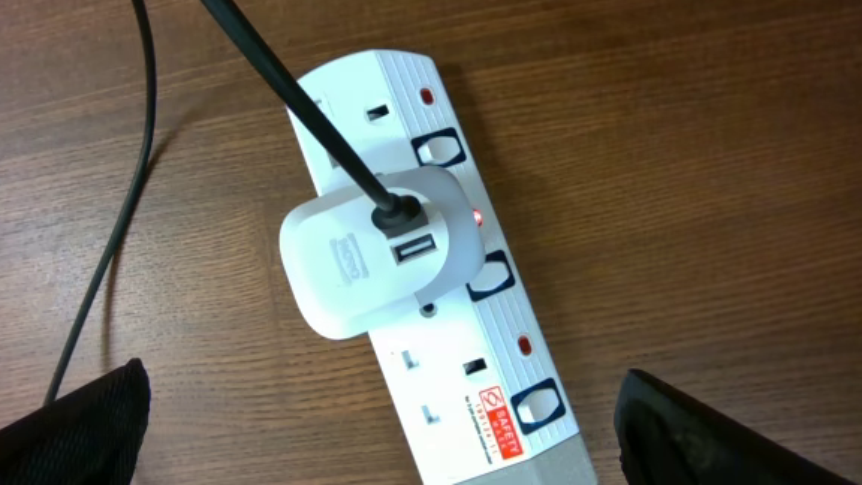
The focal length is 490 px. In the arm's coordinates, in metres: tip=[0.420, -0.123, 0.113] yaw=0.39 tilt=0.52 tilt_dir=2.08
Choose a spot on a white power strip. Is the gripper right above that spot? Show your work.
White power strip: pixel (455, 367)
Going straight down, the gripper lands at: (399, 324)
Gap right in the image: about 0.021 m
Gap up in the image: about -0.016 m
Image right, in the arm's axes = (cos(yaw), sin(yaw)) = (cos(0.39), sin(0.39)) = (0.925, 0.380)
Image up, in the arm's axes = (-sin(yaw), cos(yaw)) = (-0.380, 0.925)
Move = gap right * image right + gap up * image up = 0.021 * (0.925, 0.380) + (-0.016) * (-0.380, 0.925) = (0.026, -0.007) m
Goal = tip + move = (0.420, -0.123) + (0.026, -0.007) = (0.446, -0.130) m
Length of the move = sqrt(0.026^2 + (-0.007)^2) = 0.027 m
Lined up (within 0.02 m)? 0.027 >= 0.02, so no
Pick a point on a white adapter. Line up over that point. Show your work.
White adapter: pixel (358, 261)
Going straight down, the gripper lands at: (399, 324)
Gap right in the image: about -0.013 m
Gap up in the image: about 0.026 m
Image right, in the arm's axes = (cos(yaw), sin(yaw)) = (cos(0.39), sin(0.39)) = (0.925, 0.380)
Image up, in the arm's axes = (-sin(yaw), cos(yaw)) = (-0.380, 0.925)
Move = gap right * image right + gap up * image up = -0.013 * (0.925, 0.380) + 0.026 * (-0.380, 0.925) = (-0.022, 0.019) m
Goal = tip + move = (0.420, -0.123) + (-0.022, 0.019) = (0.398, -0.104) m
Length of the move = sqrt((-0.022)^2 + 0.019^2) = 0.029 m
Lined up before the move (within 0.02 m)? 0.029 >= 0.02, so no
